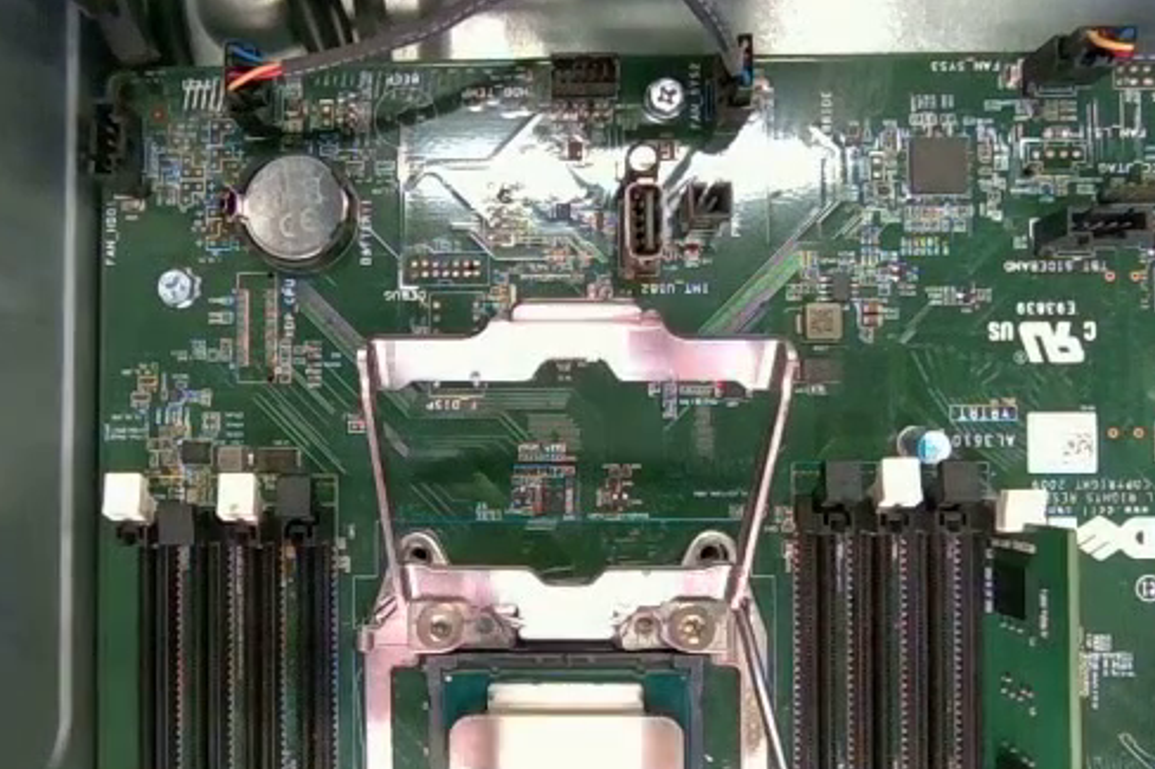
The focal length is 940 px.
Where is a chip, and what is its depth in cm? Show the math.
Position in the image: (938, 159)
Endpoints: (910, 165), (969, 165)
Size in the image = 969 - 910 = 59 px
Physical size ≈ 1.1 cm
Distance from the camera = focal length · physical size / size in the image = 940 · 1.1 / 59 = 17.5 cm
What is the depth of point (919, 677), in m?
0.172
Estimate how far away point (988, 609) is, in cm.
16.8
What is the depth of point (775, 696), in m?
0.174
